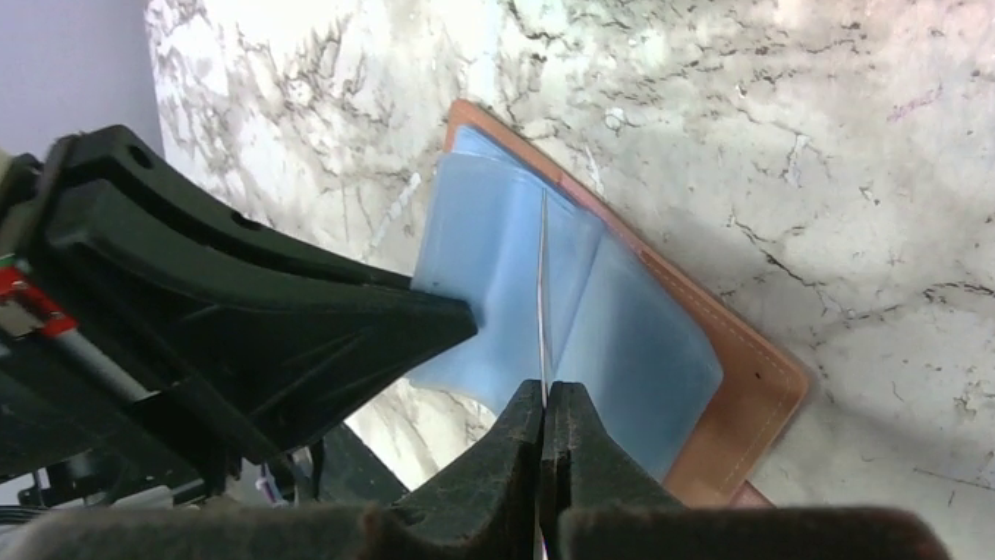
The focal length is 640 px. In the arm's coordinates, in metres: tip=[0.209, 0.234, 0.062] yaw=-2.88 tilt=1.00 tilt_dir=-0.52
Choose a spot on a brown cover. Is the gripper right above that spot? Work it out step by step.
Brown cover: at (761, 392)
Going straight down, the gripper lands at: (681, 352)
Error right in the image ≈ 0.025 m
Error up in the image ≈ -0.006 m
Image right, in the arm's axes = (cos(yaw), sin(yaw)) = (cos(-2.88), sin(-2.88)) = (-0.966, -0.259)
Image up, in the arm's axes = (-sin(yaw), cos(yaw)) = (0.259, -0.966)
Move = error right × image right + error up × image up = 0.025 × (-0.966, -0.259) + (-0.006) × (0.259, -0.966) = (-0.026, -0.001) m
New position = tip + move = (0.209, 0.234) + (-0.026, -0.001) = (0.183, 0.233) m
Distance to move = √((-0.026)² + (-0.001)²) = 0.026 m
Lined up (within 0.02 m)? 0.026 ≥ 0.02, so no
